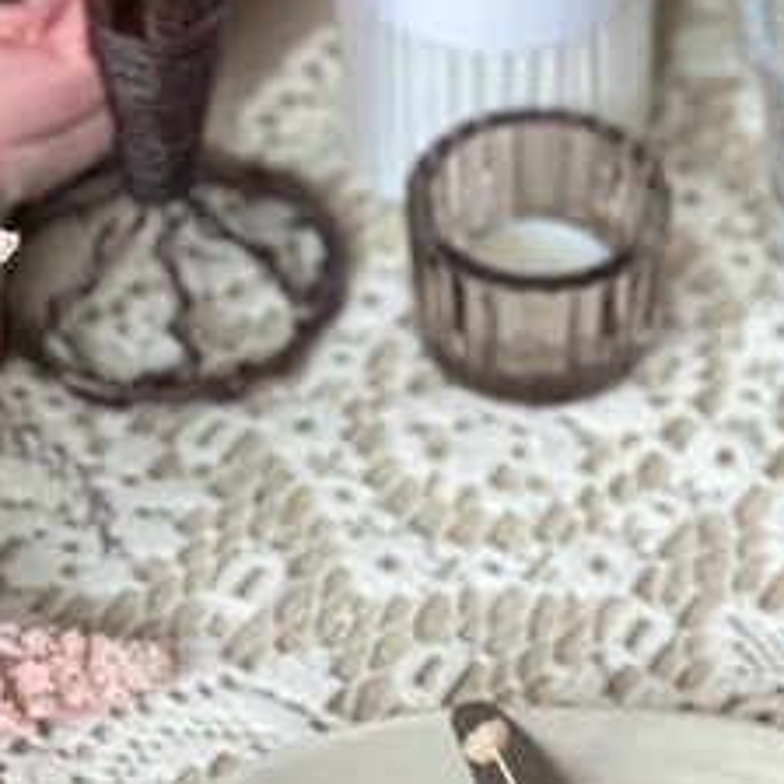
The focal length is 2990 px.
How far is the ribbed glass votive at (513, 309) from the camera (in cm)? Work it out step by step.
Edge pixels: (536, 109), (536, 403)
Actual span ≈ 8.8 cm
Span in pixels = 403 - 109 = 294 px
Depth = focal length * actual span / span in pixels = 2990 * 8.8 / 294 = 89.5 cm
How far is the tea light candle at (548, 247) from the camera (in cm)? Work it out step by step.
Edge pixels: (467, 248), (611, 249)
Actual span ≈ 4.4 cm
Span in pixels = sqrt((611 - 467)^2 + (249 - 248)^2) = 144 px
Depth = focal length * actual span / span in pixels = 2990 * 4.4 / 144 = 91.4 cm
